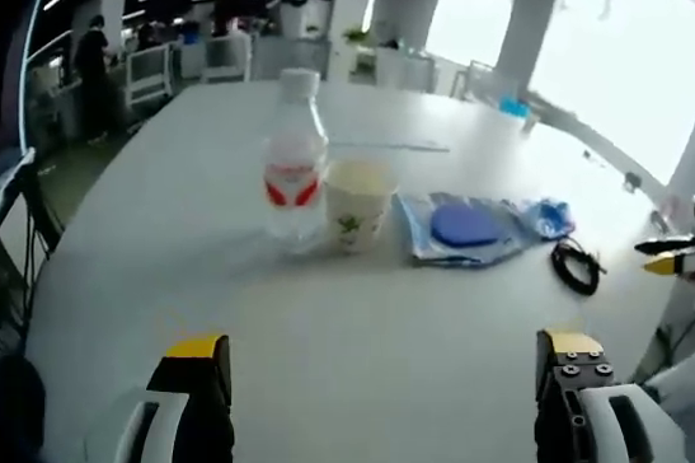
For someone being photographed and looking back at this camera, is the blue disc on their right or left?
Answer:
Left
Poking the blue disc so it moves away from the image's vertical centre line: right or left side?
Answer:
Left
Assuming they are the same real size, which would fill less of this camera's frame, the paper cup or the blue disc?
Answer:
The blue disc
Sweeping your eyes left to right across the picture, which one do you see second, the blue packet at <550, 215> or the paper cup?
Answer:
The blue packet
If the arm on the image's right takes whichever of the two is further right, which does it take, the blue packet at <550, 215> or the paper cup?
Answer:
The blue packet
